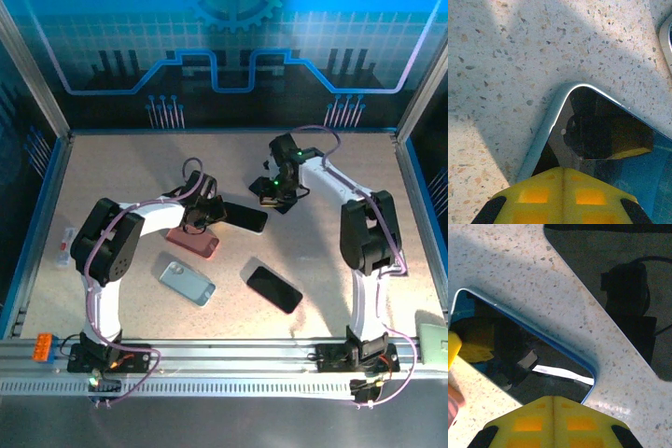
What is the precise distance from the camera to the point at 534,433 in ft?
0.195

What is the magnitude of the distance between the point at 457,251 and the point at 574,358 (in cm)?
14.8

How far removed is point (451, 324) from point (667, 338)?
19.0cm

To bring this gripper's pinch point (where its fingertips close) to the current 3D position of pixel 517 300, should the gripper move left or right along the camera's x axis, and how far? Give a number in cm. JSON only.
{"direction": "left", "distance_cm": 3.5}

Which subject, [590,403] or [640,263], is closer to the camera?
[640,263]

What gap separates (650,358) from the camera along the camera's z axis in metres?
0.131

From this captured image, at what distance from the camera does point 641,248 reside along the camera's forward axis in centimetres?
11.8

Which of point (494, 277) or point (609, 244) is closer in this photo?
point (609, 244)

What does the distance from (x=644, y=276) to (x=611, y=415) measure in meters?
0.113

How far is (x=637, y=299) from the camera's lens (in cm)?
12.4

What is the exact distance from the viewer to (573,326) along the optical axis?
0.493 feet

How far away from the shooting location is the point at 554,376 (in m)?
0.162

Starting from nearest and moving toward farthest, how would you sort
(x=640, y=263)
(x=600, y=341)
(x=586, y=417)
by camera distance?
(x=586, y=417), (x=640, y=263), (x=600, y=341)

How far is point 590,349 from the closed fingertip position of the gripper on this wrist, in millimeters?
69

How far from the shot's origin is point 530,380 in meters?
0.171

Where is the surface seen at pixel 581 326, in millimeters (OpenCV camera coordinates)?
(17, -7, 148)

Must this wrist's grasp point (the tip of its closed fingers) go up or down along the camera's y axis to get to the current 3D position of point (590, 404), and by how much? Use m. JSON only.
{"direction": "down", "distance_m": 0.025}

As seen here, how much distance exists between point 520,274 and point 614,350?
100mm

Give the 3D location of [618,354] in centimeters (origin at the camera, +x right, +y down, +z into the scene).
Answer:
(4.5, 1.4, 14.5)

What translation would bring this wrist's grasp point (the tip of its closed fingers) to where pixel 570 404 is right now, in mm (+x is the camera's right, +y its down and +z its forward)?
(8, -6, -13)

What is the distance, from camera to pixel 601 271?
0.424 feet

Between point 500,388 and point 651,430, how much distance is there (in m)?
0.142

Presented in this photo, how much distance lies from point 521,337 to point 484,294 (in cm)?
5.5

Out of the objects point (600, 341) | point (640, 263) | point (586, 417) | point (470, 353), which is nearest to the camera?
point (586, 417)

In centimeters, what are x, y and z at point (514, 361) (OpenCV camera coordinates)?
(-4.3, 2.4, 17.1)

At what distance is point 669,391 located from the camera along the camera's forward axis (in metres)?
0.139
